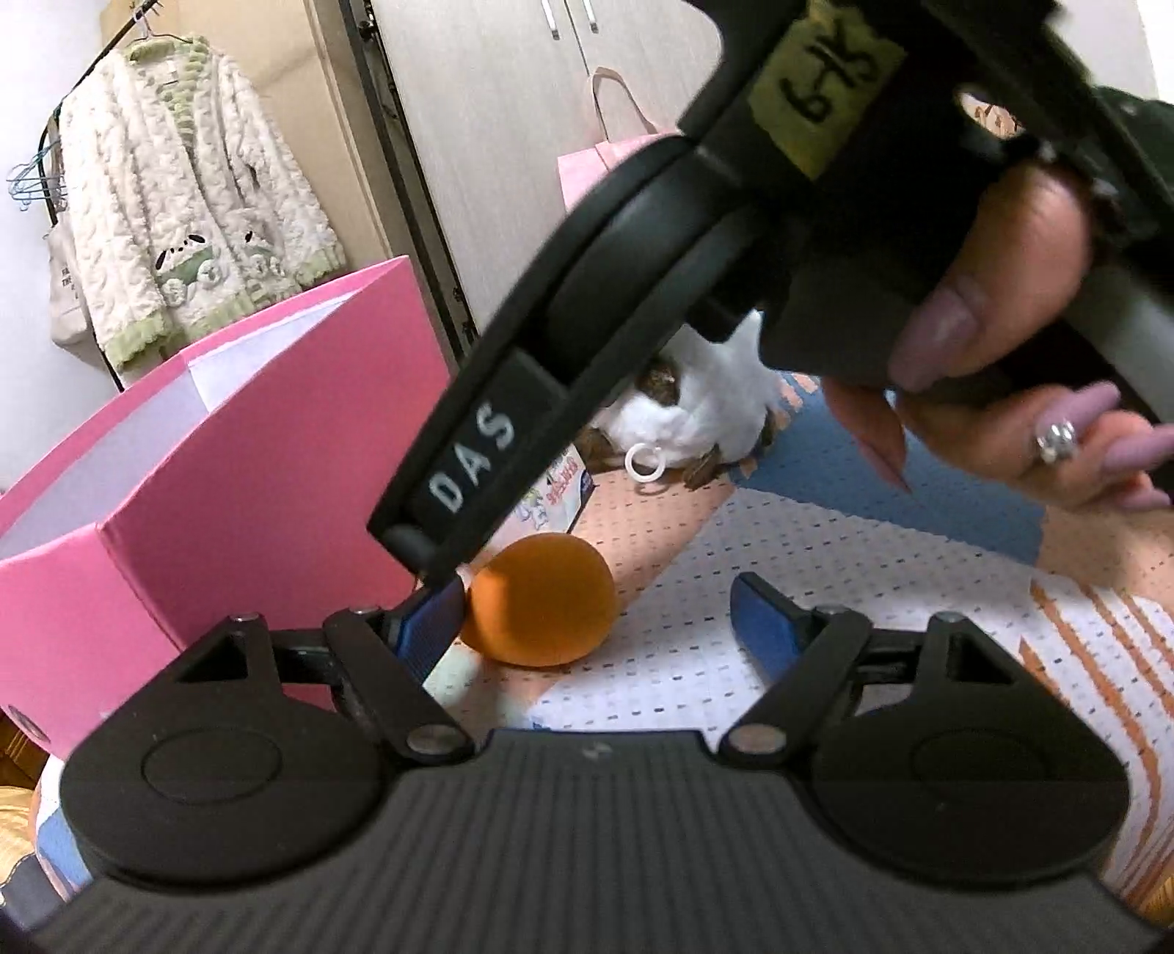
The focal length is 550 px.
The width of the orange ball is 4.5 cm.
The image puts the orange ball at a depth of 15.1 cm.
